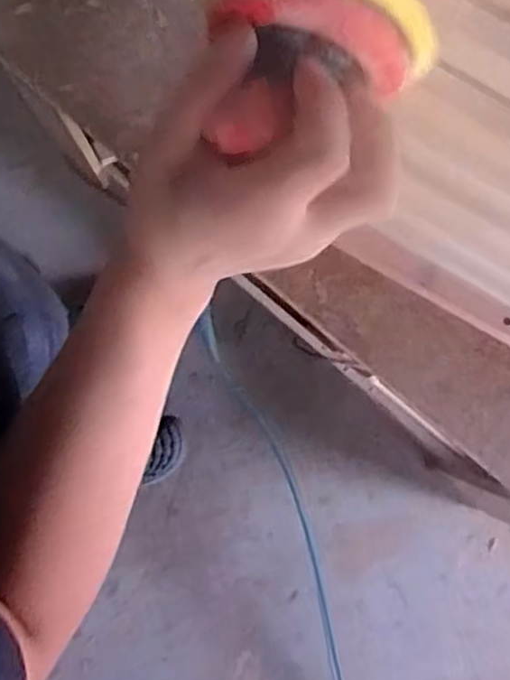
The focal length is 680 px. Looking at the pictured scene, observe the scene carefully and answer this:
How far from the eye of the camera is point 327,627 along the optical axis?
1.391 m

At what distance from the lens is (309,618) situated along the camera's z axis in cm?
139.3

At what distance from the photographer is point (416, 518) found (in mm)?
1420

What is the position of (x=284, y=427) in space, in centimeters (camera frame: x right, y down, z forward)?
(6.1, 17.7, 147.0)

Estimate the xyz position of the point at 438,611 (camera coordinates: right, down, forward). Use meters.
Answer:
(0.349, 0.512, 1.411)

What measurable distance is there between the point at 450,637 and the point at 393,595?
12.7 cm

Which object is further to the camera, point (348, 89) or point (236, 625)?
point (236, 625)

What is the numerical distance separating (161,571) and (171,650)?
0.139 meters

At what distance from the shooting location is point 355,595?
1413mm

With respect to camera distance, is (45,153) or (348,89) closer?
(348,89)

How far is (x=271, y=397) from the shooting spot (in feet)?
4.864

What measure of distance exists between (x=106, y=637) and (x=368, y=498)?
1.863 feet

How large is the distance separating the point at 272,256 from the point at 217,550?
3.724ft

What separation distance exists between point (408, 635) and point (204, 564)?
1.350ft

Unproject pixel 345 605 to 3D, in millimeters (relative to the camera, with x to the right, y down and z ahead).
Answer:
(171, 503, 1407)

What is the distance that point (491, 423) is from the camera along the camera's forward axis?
0.725 m

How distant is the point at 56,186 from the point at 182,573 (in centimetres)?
82.5

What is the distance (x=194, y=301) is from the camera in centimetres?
37.1

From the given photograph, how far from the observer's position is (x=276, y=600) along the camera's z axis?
1.395m

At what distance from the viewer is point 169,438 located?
4.635 ft
